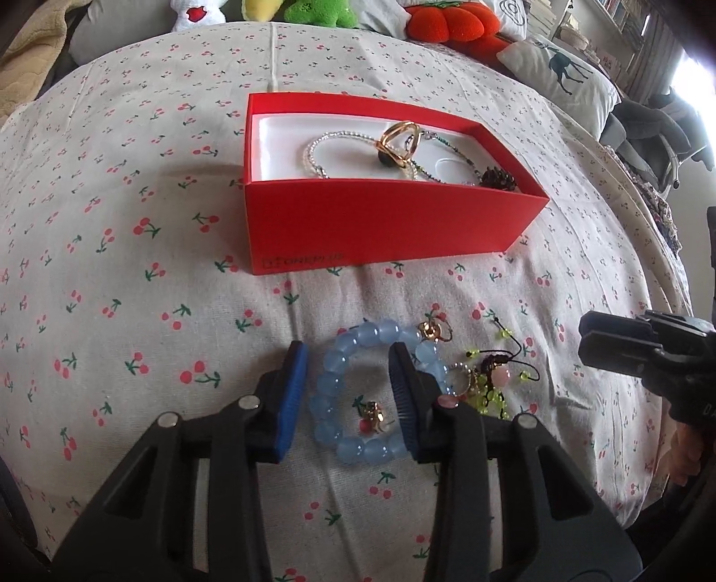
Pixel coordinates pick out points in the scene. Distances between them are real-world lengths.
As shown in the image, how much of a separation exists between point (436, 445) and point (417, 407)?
0.015 m

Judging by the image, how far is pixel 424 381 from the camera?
0.089m

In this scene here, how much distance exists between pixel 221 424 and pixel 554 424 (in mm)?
174

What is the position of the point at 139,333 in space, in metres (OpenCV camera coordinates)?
(-0.096, 0.024, 0.100)

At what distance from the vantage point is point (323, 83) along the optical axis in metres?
0.235

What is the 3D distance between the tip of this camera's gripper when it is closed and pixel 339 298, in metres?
0.028

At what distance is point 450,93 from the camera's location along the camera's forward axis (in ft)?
1.073

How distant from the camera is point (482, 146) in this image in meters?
0.181

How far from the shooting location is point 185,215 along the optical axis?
0.133 m

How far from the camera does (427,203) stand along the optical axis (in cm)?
11.6

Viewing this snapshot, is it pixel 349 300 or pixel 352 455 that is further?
pixel 349 300

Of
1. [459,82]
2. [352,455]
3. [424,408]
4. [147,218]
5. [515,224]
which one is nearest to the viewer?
[424,408]

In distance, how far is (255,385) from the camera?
10.6 centimetres

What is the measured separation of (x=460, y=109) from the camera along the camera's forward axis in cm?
31.0

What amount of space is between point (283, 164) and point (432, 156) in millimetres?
100

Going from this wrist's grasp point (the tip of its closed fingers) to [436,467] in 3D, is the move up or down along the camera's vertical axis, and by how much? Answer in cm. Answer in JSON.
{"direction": "down", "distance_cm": 4.9}

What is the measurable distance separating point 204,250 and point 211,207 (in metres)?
0.031

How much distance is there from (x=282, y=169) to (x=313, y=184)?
4.1 cm

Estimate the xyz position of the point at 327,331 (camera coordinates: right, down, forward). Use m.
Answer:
(-0.009, 0.022, 0.126)

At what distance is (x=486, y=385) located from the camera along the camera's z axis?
0.126m

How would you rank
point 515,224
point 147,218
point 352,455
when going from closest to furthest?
point 352,455, point 147,218, point 515,224

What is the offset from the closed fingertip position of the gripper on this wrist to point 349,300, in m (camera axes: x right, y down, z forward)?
(0.002, -0.026, 0.007)

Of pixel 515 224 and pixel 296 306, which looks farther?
pixel 515 224

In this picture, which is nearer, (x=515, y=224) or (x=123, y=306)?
(x=123, y=306)

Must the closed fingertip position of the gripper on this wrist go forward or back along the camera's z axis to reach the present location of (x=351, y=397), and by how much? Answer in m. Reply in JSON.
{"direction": "back", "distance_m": 0.018}

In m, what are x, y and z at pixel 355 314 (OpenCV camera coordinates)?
(0.005, 0.016, 0.135)

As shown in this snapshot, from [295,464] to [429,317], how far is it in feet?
0.325
